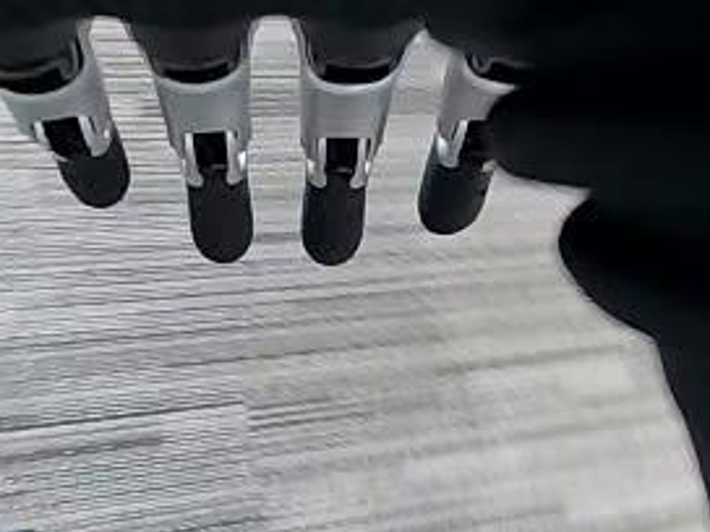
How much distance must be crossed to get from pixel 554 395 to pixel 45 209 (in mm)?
439

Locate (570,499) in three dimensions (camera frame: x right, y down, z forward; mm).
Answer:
(176, 194, 667)

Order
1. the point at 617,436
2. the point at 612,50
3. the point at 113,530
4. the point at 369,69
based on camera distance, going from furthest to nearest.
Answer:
the point at 617,436
the point at 113,530
the point at 369,69
the point at 612,50

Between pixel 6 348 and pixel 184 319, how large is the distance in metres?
0.129

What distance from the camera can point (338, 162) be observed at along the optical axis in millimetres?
181

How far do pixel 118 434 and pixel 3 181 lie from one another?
21.0 centimetres

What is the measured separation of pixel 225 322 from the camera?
62.3 cm

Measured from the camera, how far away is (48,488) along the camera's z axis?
54.3cm

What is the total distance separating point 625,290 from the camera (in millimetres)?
71

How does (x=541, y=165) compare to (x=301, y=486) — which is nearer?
(x=541, y=165)

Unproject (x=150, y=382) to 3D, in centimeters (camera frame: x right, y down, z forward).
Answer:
(-15.2, 8.7, 58.9)

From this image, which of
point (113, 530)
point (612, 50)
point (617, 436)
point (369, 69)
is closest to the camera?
point (612, 50)

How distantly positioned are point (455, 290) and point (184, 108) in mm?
565

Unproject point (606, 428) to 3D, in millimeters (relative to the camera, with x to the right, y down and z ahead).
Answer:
(215, 142, 703)

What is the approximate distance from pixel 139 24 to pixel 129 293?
54.0 centimetres

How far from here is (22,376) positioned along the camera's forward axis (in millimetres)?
562

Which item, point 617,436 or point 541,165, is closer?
point 541,165

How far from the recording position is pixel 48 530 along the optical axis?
536 millimetres

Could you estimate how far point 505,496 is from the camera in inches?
25.47

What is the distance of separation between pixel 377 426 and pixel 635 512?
24.0cm

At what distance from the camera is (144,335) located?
1.970ft

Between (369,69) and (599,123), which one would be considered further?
(369,69)

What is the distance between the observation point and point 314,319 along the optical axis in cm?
64.6
